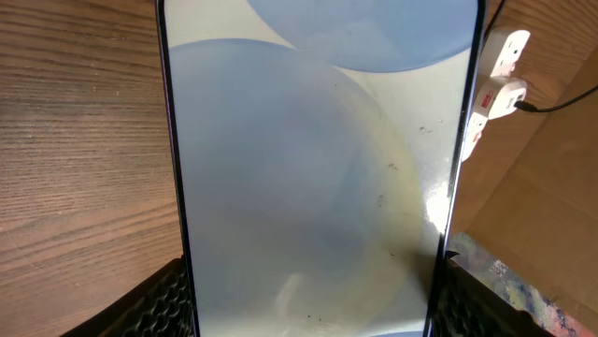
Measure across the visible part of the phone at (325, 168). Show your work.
True span: about 7.3 cm
Endpoints: (174, 168), (458, 168)
Span in the image = 458 - 174 = 284 px
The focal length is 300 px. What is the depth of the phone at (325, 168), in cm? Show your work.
Depth = focal length * true span / span in the image = 300 * 7.3 / 284 = 7.7 cm
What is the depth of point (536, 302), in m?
0.748
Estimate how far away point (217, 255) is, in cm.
8.5
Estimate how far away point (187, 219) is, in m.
0.081
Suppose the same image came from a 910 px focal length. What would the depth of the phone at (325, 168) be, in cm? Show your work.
Depth = focal length * true span / span in the image = 910 * 7.3 / 284 = 23.4 cm
